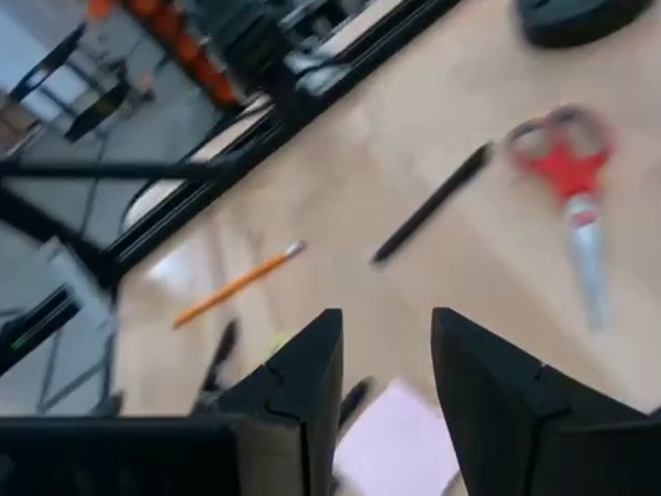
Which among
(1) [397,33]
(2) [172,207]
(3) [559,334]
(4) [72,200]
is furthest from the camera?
(4) [72,200]

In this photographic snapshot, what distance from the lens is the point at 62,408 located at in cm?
55.4

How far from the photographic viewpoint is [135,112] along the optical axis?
4.285m

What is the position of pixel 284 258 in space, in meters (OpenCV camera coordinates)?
(-0.048, 0.011, 0.467)

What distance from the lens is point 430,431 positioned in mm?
280

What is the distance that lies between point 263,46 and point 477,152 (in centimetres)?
29.6

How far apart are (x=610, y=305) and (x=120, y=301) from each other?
58.8 cm

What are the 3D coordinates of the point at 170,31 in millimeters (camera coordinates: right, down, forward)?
(-788, -1067, 2208)

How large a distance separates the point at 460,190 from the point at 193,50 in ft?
7.481

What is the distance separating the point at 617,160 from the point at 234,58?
1.355ft

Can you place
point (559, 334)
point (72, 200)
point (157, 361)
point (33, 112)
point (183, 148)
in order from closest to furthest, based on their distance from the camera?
point (559, 334)
point (157, 361)
point (183, 148)
point (72, 200)
point (33, 112)

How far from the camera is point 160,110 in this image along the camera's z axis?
3884 millimetres

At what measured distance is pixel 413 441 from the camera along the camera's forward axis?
0.283 m

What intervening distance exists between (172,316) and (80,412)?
15.8cm

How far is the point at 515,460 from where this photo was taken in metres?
0.063

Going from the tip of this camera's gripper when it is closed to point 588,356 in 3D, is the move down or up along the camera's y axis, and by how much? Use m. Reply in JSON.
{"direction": "down", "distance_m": 0.044}

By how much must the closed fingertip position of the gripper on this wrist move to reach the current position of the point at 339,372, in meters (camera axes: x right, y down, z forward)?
(-0.012, 0.006, -0.018)

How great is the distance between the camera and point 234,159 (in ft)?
1.999

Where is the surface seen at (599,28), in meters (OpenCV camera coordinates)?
(0.238, -0.194, 0.386)

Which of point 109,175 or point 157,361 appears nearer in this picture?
point 157,361

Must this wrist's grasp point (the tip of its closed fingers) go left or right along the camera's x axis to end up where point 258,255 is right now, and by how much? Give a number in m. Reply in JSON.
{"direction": "left", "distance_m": 0.094}

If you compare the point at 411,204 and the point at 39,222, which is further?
the point at 39,222

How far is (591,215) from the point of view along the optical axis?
0.298 meters

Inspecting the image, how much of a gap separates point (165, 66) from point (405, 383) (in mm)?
2487

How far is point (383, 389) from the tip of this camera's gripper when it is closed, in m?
0.227

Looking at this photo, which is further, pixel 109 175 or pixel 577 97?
pixel 109 175

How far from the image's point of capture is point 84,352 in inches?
23.68
